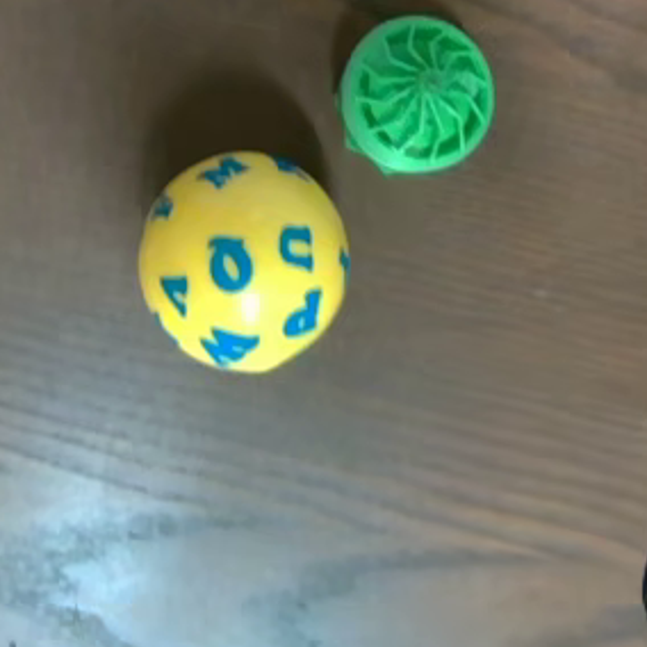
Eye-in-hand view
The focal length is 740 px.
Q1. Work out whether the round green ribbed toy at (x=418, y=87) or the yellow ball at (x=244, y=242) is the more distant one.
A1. round green ribbed toy

